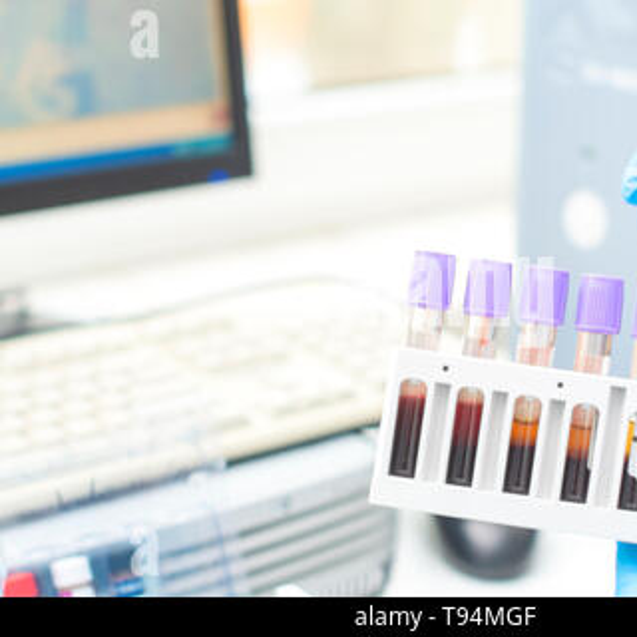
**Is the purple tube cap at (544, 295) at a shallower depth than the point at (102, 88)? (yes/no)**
yes

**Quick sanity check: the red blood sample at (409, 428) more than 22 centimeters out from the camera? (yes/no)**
yes

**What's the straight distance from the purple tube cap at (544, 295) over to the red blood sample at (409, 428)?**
6.6 centimeters

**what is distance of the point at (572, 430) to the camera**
54.7 centimeters

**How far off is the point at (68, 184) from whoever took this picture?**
75.4 centimeters

